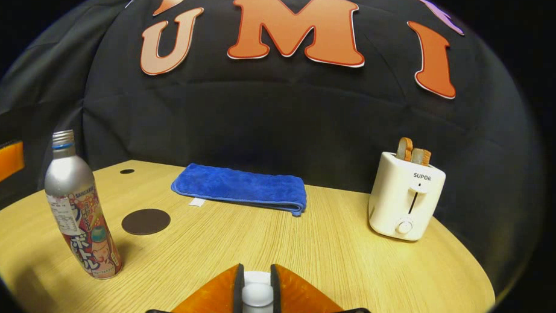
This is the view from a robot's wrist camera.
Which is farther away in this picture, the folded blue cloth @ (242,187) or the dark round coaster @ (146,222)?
The folded blue cloth
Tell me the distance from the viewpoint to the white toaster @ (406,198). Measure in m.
0.273 meters
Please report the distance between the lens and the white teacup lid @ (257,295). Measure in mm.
88 millimeters
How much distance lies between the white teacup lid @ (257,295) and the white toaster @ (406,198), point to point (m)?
0.301 meters
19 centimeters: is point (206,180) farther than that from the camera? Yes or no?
Yes
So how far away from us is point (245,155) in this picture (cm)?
56.2 centimeters
